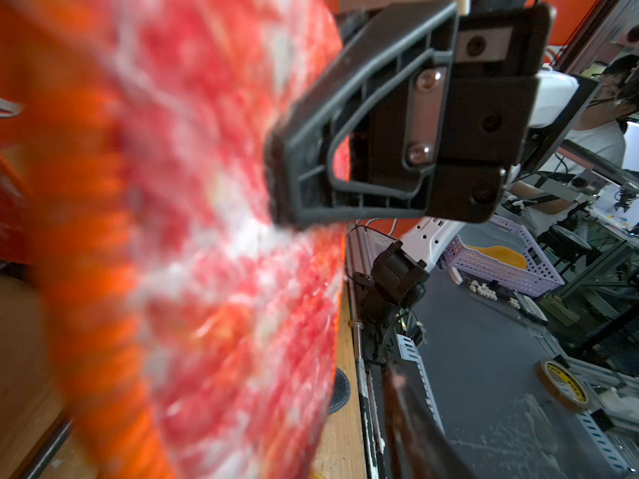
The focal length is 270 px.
What distance separates pixel 486,55 from the camera?
0.102 m
what depth is pixel 533,411 at
0.523 m
Is distance camera to pixel 429,340 smaller than 0.4 m? Reply YES or NO.
NO
pixel 480,420 or pixel 43,395 nearer to camera
pixel 43,395
Which one is more in the foreground, pixel 402,157 or pixel 28,451?
pixel 402,157
In three-dimensional space, how far apart are pixel 486,55 and pixel 480,420?
0.530 m
